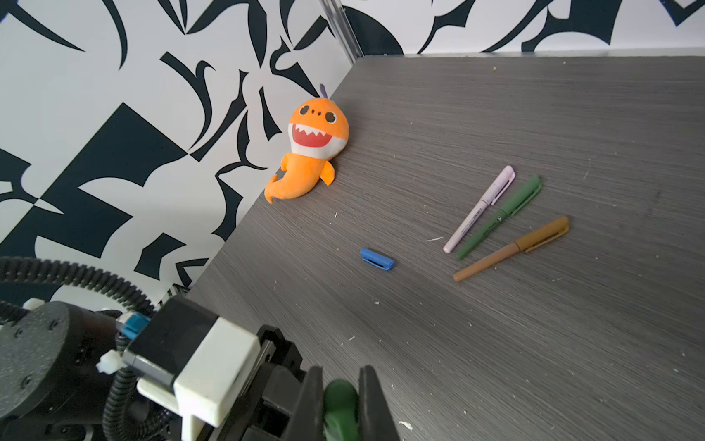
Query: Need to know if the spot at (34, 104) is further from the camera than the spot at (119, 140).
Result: no
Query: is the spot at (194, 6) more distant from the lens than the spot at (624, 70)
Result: yes
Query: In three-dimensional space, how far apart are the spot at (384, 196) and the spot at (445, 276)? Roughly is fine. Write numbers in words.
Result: seventeen centimetres
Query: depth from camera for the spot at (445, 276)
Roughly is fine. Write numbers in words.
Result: thirty-seven centimetres
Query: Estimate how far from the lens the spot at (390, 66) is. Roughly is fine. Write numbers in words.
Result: sixty-five centimetres
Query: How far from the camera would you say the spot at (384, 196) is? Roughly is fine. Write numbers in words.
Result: forty-eight centimetres
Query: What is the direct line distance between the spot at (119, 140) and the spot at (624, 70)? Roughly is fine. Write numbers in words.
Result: eighty-one centimetres
